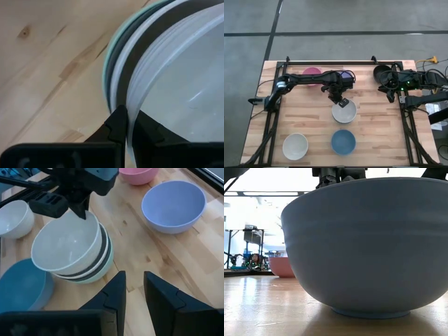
From the lavender bowl located at (173, 205), how far is the spot at (175, 299)? [millimetres] Format: JSON
Answer: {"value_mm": 405}
Could you estimate how far the spot at (110, 263) is from the camera? [millimetres] Format: JSON
Answer: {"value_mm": 375}
Work out how far the lavender bowl located at (173, 205) is from the camera's viewpoint. [millimetres] Format: JSON
Answer: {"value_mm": 412}
Camera-to-spot at (203, 203) range? [millimetres] Format: JSON
Answer: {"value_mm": 330}
Check if the spot at (132, 177) is closer to camera than the spot at (118, 299). Format: JSON
Answer: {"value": false}
Give me the depth of the spot at (30, 296). [millimetres] Format: JSON
Answer: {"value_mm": 435}
